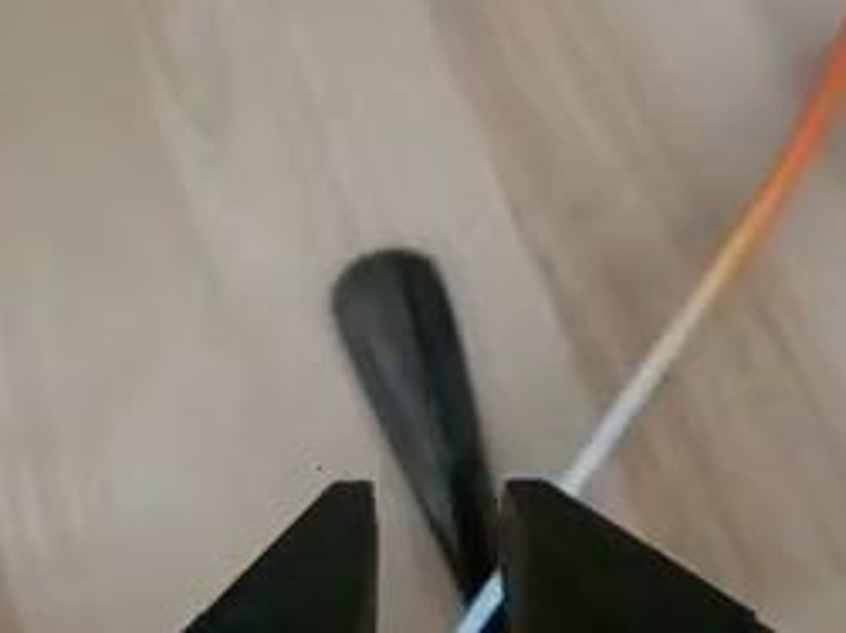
- To shift the view from the black handle at pixel <404, 374> toward the orange handle at pixel <725, 252>, should the camera pan left or right?
- right
- If the orange handle at pixel <725, 252> were nudged slightly to the right in the image, would the gap between it and the black handle at pixel <404, 374> in the photo shrink?
- no
- If a loop walks image rows from top to bottom, which of the orange handle at pixel <725, 252> or the black handle at pixel <404, 374> does it hit first?
- the orange handle
- Were the photo printed and hung upside down on a wall, which of the black handle at pixel <404, 374> or the orange handle at pixel <725, 252> would be seen nearer the ceiling?
- the black handle
